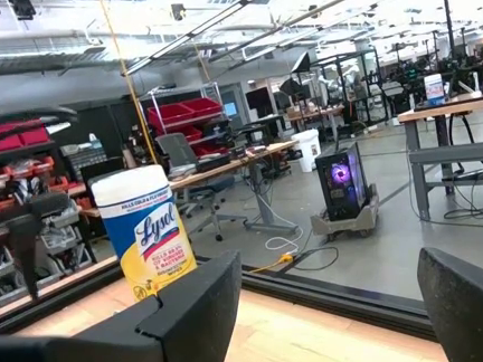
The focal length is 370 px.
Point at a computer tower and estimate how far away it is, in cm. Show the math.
Position in the image: (340, 169)
Endpoints: (335, 150), (351, 218)
Apparent span = √((351 - 335)² + (218 - 150)²) = 70 px
Actual span ≈ 49.3 cm
Depth = focal length × actual span / apparent span = 370 × 49.3 / 70 = 260.6 cm
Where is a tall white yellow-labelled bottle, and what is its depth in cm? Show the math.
Position in the image: (131, 193)
Endpoints: (112, 242), (179, 217)
Apparent span = √((179 - 112)² + (242 - 217)²) = 72 px
Actual span ≈ 9.8 cm
Depth = focal length × actual span / apparent span = 370 × 9.8 / 72 = 50.4 cm
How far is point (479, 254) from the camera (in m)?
2.024
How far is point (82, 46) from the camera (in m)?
4.197
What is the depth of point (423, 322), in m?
0.361
